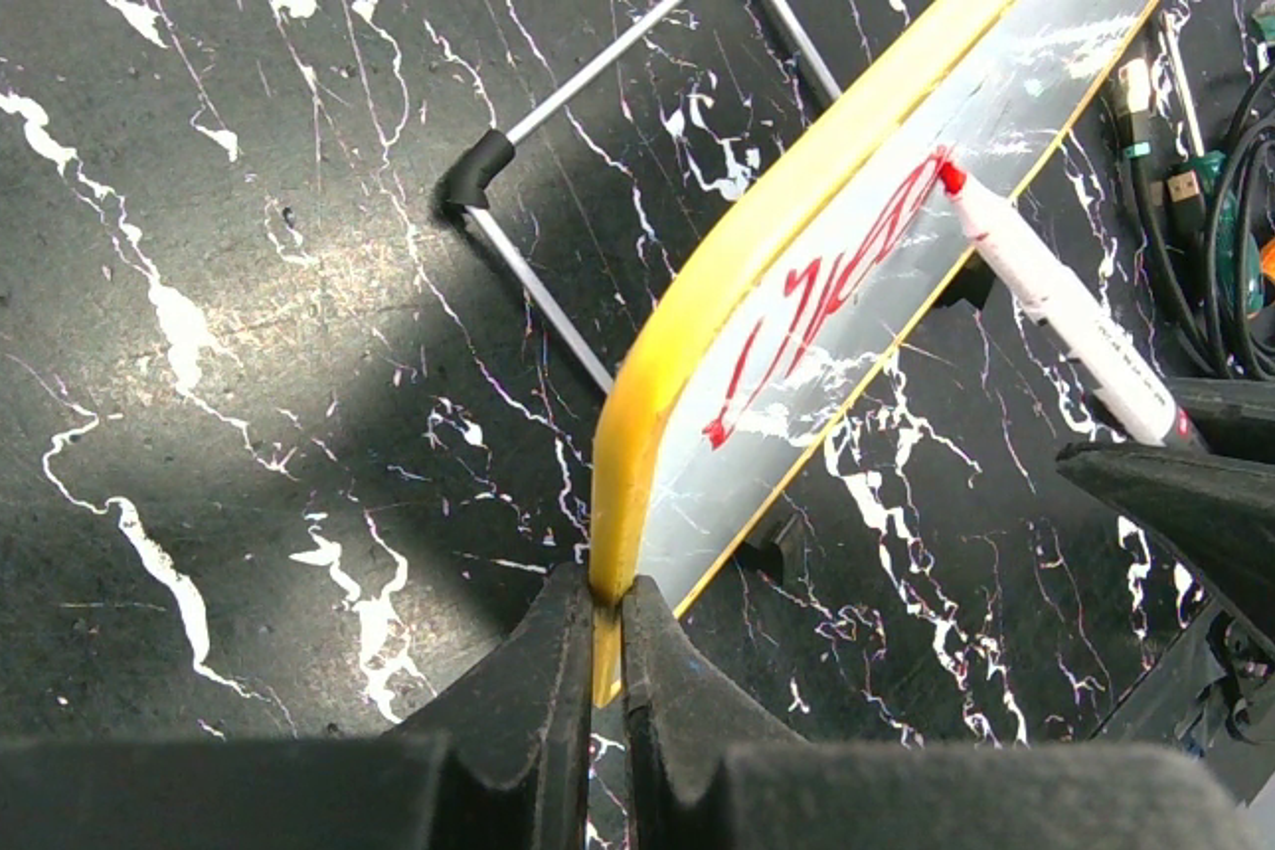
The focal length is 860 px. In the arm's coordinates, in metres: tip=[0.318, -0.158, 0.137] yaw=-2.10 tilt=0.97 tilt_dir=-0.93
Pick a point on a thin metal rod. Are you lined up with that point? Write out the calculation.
Thin metal rod: pixel (479, 216)
Spot straight below the gripper: (409, 538)
Gap right in the picture ≈ 0.020 m
Gap up in the picture ≈ 0.098 m
Picture right, in the arm's axes = (cos(yaw), sin(yaw)) = (cos(-2.10), sin(-2.10)) = (-0.505, -0.863)
Picture up, in the arm's axes = (-sin(yaw), cos(yaw)) = (0.863, -0.505)
Move = gap right · picture right + gap up · picture up = 0.020 · (-0.505, -0.863) + 0.098 · (0.863, -0.505) = (0.074, -0.067) m
Goal = tip + move = (0.318, -0.158) + (0.074, -0.067) = (0.392, -0.225) m
Distance to move = √(0.074² + (-0.067)²) = 0.100 m
Lined up (within 0.02 m)? 0.100 ≥ 0.02, so no
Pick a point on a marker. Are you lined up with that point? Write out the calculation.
Marker: pixel (1056, 301)
Spot straight below the gripper: (409, 538)
Gap right in the picture ≈ 0.067 m
Gap up in the picture ≈ 0.050 m
Picture right, in the arm's axes = (cos(yaw), sin(yaw)) = (cos(-2.10), sin(-2.10)) = (-0.505, -0.863)
Picture up, in the arm's axes = (-sin(yaw), cos(yaw)) = (0.863, -0.505)
Move = gap right · picture right + gap up · picture up = 0.067 · (-0.505, -0.863) + 0.050 · (0.863, -0.505) = (0.009, -0.083) m
Goal = tip + move = (0.318, -0.158) + (0.009, -0.083) = (0.327, -0.241) m
Distance to move = √(0.009² + (-0.083)²) = 0.083 m
Lined up (within 0.02 m)? 0.083 ≥ 0.02, so no
